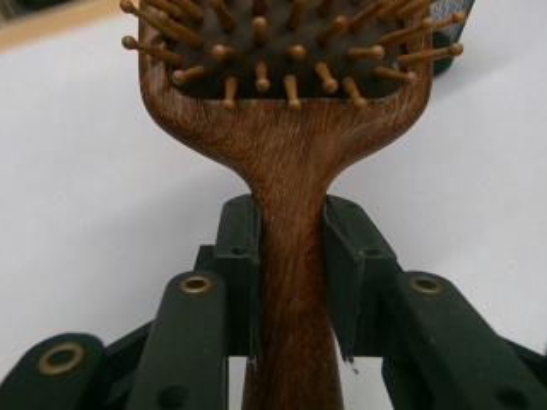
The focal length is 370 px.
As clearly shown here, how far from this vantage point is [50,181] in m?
0.219

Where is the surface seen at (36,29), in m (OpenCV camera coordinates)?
(-0.238, -0.177, 0.357)

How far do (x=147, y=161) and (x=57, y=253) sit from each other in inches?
2.93

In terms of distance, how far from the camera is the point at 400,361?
69mm

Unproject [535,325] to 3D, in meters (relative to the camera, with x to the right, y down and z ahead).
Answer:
(0.113, 0.052, 0.166)

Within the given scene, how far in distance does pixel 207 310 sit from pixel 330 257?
3.5cm

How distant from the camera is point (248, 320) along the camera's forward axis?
0.075m

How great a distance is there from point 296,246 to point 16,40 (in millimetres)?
399

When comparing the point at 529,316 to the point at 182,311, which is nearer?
the point at 182,311

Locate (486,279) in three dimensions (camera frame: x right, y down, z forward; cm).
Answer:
(9.9, 3.5, 17.9)

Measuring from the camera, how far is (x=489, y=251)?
18.7 centimetres

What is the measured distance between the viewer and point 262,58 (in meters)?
0.087

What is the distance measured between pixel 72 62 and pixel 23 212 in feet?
0.495

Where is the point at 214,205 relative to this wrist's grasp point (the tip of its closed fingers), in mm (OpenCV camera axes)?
(-36, -7, 93)

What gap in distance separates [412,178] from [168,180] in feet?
0.465

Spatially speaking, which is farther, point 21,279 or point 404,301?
point 21,279

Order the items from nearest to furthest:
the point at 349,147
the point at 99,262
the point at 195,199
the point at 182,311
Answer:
the point at 182,311 → the point at 349,147 → the point at 99,262 → the point at 195,199

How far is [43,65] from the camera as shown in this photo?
292mm

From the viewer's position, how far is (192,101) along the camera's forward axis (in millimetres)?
88

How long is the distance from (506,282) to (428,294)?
5.42 inches

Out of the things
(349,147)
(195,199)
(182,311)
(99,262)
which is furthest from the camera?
(195,199)

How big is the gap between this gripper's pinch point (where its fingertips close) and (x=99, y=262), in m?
0.120

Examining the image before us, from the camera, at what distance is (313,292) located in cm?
8.7

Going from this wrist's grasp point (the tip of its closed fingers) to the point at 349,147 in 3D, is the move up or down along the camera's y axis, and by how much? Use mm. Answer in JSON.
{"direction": "up", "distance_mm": 21}

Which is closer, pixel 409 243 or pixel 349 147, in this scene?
pixel 349 147

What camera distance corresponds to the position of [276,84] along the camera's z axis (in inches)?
3.44

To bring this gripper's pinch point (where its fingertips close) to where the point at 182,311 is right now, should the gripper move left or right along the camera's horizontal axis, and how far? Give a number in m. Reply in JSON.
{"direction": "left", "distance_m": 0.018}
